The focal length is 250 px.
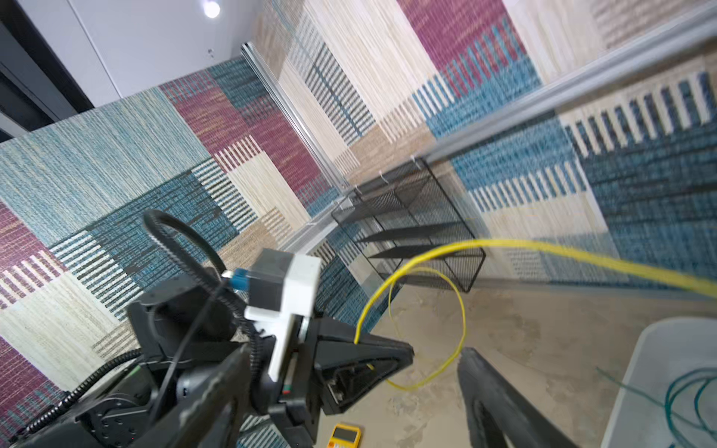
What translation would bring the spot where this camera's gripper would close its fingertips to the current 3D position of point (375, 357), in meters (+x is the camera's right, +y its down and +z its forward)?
(0.018, 0.053, 0.111)

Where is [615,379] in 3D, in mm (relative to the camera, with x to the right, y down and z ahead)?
(389, 221, 375)

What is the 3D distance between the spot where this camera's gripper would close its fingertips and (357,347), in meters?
0.12

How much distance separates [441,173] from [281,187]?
50.4 cm

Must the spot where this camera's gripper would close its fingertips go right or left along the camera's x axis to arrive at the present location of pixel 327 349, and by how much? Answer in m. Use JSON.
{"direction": "left", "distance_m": 0.021}

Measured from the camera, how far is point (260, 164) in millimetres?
814

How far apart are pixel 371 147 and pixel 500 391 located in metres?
0.70

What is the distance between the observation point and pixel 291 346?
0.21 metres

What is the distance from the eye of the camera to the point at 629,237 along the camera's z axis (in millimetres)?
442

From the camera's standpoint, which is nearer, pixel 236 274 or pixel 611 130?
pixel 236 274

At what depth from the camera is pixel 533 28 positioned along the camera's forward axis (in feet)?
1.20

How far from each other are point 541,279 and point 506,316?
127mm

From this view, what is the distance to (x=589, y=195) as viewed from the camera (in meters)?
0.45

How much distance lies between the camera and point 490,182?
1.844 ft

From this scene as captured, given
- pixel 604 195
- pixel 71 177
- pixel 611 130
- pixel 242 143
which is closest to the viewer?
pixel 611 130

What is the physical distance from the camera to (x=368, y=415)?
0.59 meters

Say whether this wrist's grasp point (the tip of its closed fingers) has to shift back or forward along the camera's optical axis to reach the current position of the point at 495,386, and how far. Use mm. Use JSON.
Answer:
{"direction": "back", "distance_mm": 21}

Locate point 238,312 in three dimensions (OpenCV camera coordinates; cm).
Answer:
(-8.6, 6.3, 18.6)

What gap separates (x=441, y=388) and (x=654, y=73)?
1.916 ft

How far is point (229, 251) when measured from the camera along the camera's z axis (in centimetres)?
73.7

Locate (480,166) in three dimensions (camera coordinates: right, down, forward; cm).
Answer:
(27.6, -11.2, 55.3)

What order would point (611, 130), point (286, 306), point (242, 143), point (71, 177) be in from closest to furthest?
point (286, 306) → point (611, 130) → point (71, 177) → point (242, 143)

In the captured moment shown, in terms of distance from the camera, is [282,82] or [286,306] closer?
[286,306]

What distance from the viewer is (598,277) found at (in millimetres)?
512

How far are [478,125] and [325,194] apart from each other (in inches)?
22.59

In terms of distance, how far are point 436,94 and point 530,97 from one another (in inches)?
7.16

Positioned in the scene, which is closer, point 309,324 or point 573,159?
point 309,324
